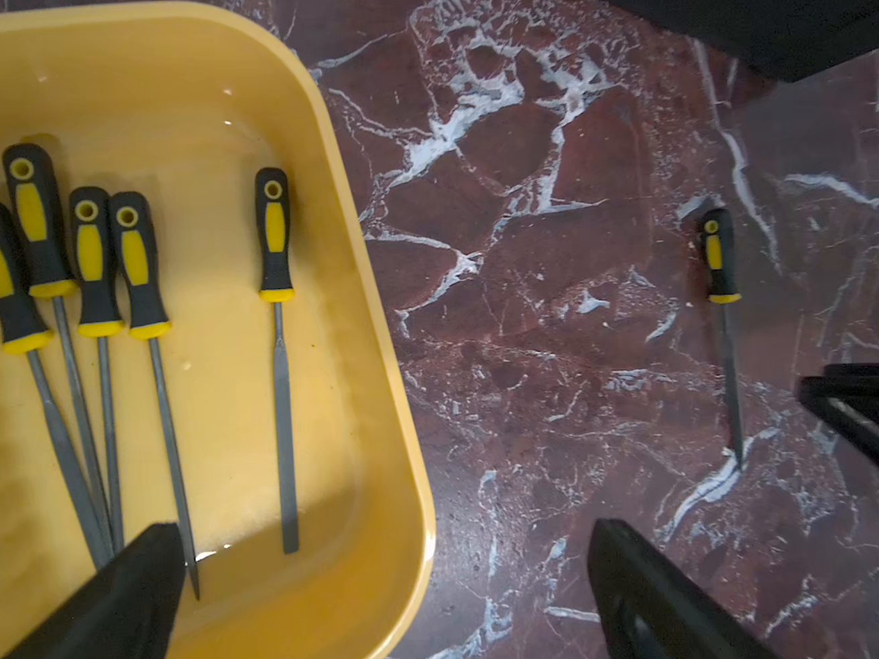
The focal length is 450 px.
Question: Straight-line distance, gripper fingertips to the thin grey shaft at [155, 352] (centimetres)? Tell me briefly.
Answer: Around 15.6 centimetres, I'd say.

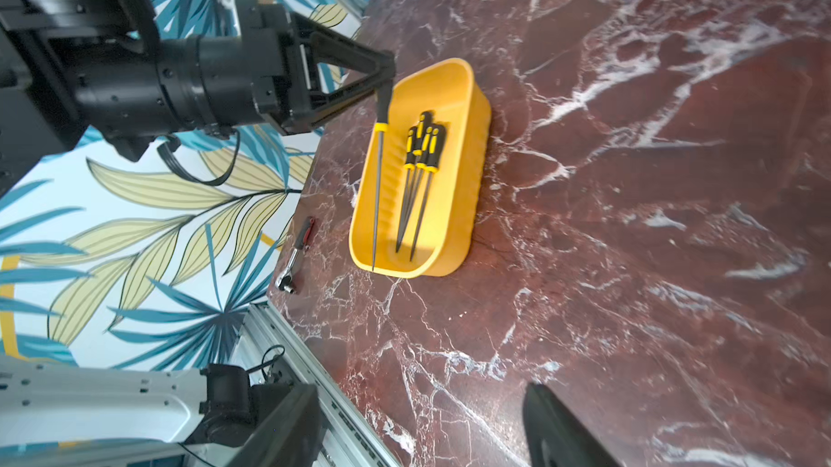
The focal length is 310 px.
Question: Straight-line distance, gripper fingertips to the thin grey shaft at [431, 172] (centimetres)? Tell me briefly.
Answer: Around 34.7 centimetres, I'd say.

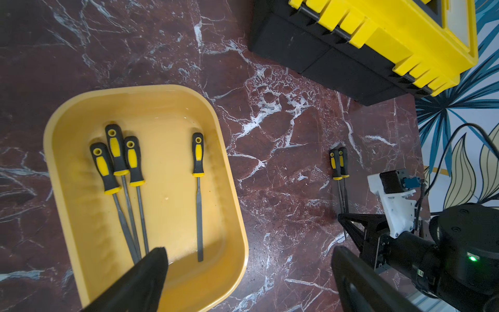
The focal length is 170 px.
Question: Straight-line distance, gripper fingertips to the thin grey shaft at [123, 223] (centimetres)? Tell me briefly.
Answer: Around 20.6 centimetres, I'd say.

